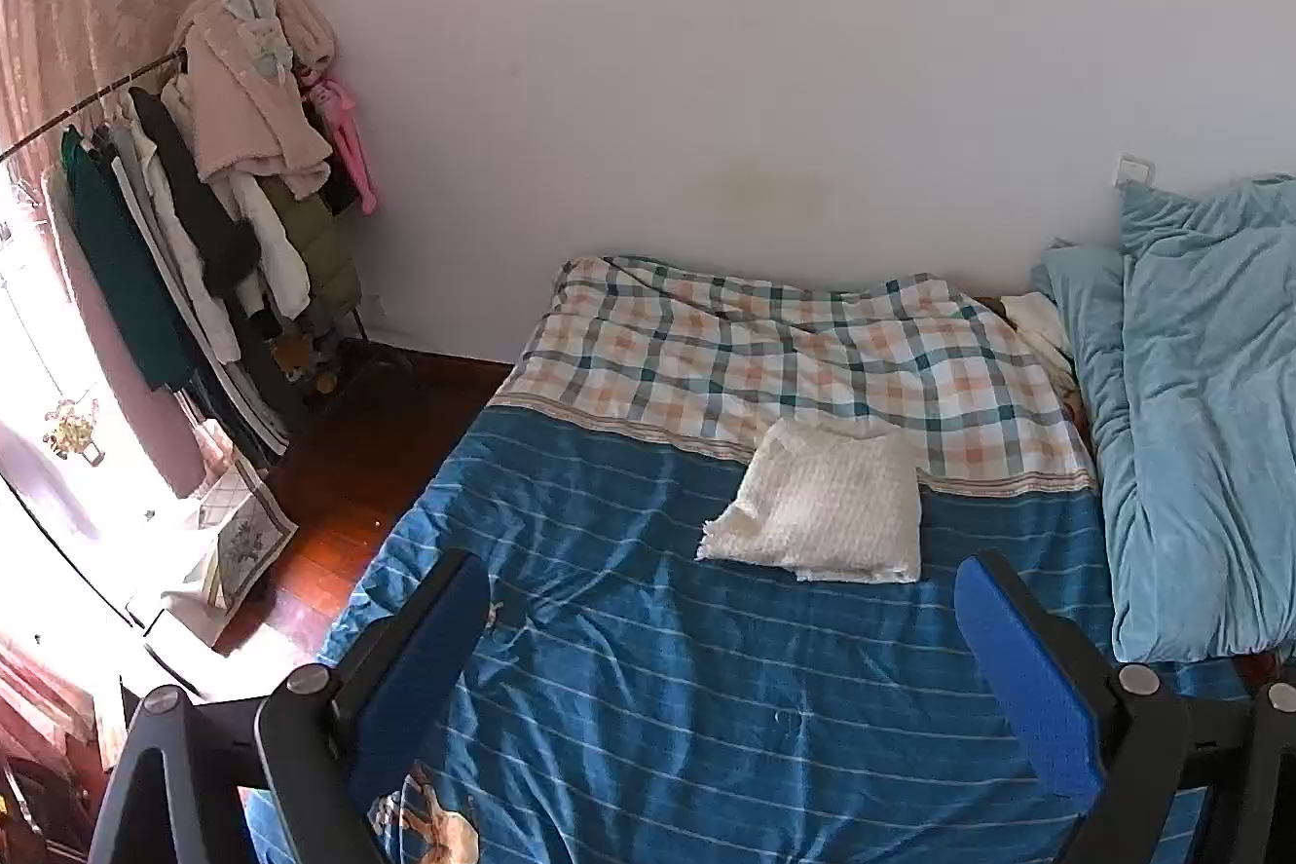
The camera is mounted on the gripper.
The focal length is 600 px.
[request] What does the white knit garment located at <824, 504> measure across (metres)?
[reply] 0.286 m
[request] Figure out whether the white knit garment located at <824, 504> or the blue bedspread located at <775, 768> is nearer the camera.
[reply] the blue bedspread
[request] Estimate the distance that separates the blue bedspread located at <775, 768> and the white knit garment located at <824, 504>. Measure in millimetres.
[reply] 396 mm
